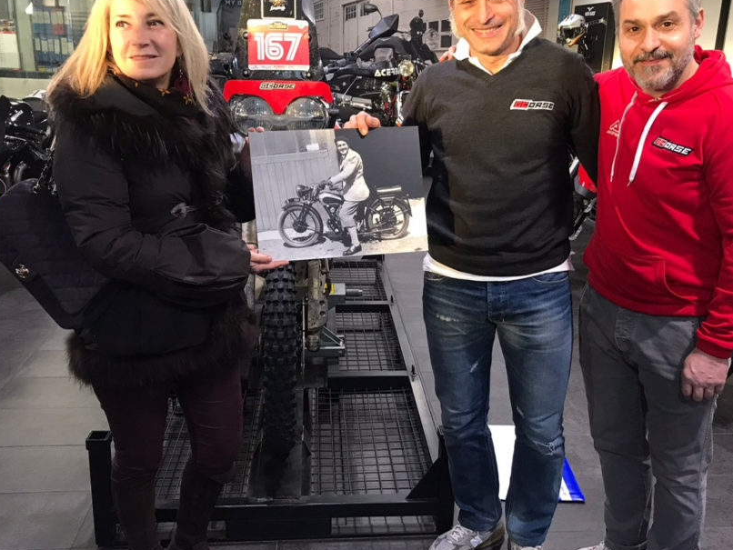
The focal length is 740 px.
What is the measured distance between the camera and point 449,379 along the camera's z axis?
5.87 ft

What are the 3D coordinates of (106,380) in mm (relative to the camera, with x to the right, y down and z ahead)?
(-523, 213, 1525)

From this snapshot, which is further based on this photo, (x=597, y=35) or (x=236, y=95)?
(x=597, y=35)

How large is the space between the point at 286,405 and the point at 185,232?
2.89ft

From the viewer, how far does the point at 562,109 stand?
1556 millimetres

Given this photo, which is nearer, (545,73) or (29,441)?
(545,73)

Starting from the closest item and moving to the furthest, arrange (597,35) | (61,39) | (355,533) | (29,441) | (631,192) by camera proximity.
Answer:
(631,192) → (355,533) → (29,441) → (61,39) → (597,35)

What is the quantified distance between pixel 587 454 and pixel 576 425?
228 millimetres

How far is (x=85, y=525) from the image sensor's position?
2174mm

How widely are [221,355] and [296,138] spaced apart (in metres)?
0.50

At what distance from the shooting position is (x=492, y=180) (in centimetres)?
158

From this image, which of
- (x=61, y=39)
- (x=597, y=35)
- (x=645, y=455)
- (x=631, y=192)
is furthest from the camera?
(x=597, y=35)

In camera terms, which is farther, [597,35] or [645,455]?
[597,35]

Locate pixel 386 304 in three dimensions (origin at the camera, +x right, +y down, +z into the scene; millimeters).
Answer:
(107, 151, 3852)

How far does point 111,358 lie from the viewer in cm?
152

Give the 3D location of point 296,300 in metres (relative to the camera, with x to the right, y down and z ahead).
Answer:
(-0.21, 0.08, 2.24)

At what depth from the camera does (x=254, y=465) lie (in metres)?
2.28

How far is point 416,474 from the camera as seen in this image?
7.96 ft

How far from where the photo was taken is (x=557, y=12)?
35.3 ft

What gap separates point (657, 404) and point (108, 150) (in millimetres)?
1225

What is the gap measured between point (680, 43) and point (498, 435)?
64.9 inches

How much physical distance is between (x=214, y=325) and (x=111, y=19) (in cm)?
63

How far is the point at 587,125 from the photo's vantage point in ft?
5.18
